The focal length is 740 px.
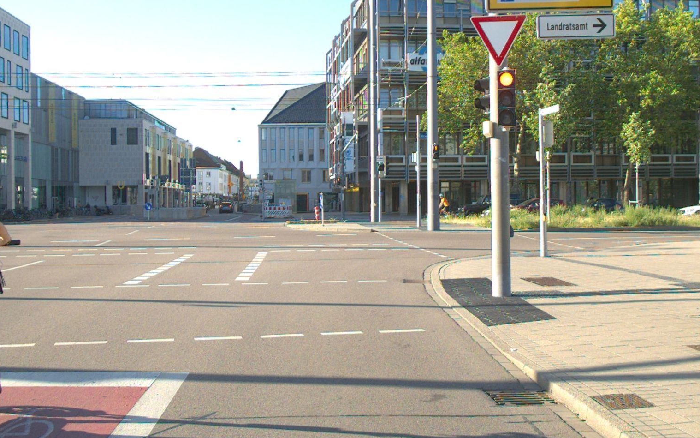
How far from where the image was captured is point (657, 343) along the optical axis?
745 cm

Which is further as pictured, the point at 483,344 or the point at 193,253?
the point at 193,253

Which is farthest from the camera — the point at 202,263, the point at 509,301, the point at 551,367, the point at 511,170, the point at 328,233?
the point at 511,170

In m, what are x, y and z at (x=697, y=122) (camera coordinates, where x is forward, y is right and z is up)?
(57.83, 26.97, 7.13)

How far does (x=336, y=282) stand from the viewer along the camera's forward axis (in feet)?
43.2

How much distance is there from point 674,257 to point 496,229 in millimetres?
12776

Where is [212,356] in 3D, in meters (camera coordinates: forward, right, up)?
(7.22, -1.33, -1.26)

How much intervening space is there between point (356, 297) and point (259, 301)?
147 cm

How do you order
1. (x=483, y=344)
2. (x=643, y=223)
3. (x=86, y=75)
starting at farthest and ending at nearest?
(x=86, y=75), (x=643, y=223), (x=483, y=344)

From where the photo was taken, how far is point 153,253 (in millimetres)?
19649

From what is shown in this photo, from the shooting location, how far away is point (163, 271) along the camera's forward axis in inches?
591

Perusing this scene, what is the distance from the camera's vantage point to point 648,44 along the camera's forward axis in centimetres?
5870

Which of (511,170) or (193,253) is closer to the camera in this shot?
(193,253)

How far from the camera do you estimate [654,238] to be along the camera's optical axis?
82.7 ft

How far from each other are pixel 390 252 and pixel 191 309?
10235 mm

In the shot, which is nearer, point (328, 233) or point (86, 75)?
point (328, 233)

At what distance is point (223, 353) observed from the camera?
737cm

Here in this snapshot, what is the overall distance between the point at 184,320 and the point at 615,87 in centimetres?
5968

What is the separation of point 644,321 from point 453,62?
52.3 meters

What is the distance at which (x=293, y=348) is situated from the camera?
744 centimetres

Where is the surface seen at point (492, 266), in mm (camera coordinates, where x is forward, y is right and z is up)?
(15839, 3012, -948)

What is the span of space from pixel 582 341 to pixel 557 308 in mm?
2262

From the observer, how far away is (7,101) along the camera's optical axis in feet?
259
